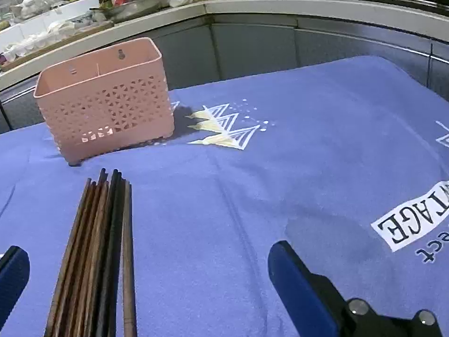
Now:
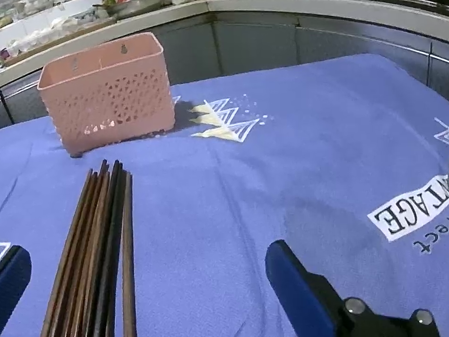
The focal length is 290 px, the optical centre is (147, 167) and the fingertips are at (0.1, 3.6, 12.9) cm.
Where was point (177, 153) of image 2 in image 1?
[176, 160]
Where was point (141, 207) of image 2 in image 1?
[140, 212]
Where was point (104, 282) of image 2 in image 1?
[104, 294]
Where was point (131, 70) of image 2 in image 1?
[129, 76]
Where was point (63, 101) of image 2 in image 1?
[60, 109]
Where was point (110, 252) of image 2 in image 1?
[110, 263]
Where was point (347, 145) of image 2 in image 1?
[348, 146]
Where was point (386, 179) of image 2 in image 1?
[387, 179]
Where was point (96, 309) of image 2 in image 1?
[97, 322]
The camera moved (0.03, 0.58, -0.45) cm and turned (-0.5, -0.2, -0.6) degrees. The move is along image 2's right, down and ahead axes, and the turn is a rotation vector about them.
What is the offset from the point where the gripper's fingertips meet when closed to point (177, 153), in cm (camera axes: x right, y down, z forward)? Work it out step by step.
Same point in image 1: (176, 160)
Lens distortion: small
With the camera's turn undone = (176, 160) rotated by (0.5, 0.2, 0.6) degrees = (177, 158)
Parallax in y = 158 − 153 = 5 px, too small to triangulate
Depth by eye ≈ 32.3 cm
Right of the camera = (x − centre x) × depth ÷ focal length = (177 − 147) × 32.3 ÷ 290 = 3.3 cm
Down from the camera = (y − centre y) × depth ÷ focal length = (153 − 167) × 32.3 ÷ 290 = -1.6 cm
Offset = (right, down, depth) − fingertips = (3.3, -1.6, 32.3) − (0.1, 3.6, 12.9) = (3.2, -5.2, 19.4) cm
Between the fingers? no
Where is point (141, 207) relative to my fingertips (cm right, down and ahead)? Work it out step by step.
Same point in image 1: (140, 212)
Lens distortion: small
With the camera's turn undone = (140, 212) rotated by (0.5, 0.2, 0.6) degrees = (141, 209)
Parallax in y = 209 − 207 = 2 px, too small to triangulate
Depth by eye ≈ 27.1 cm
Right of the camera = (x − centre x) × depth ÷ focal length = (141 − 147) × 27.1 ÷ 290 = -0.6 cm
Down from the camera = (y − centre y) × depth ÷ focal length = (207 − 167) × 27.1 ÷ 290 = 3.7 cm
Offset = (right, down, depth) − fingertips = (-0.6, 3.7, 27.1) − (0.1, 3.6, 12.9) = (-0.7, 0.1, 14.2) cm
Between the fingers? no
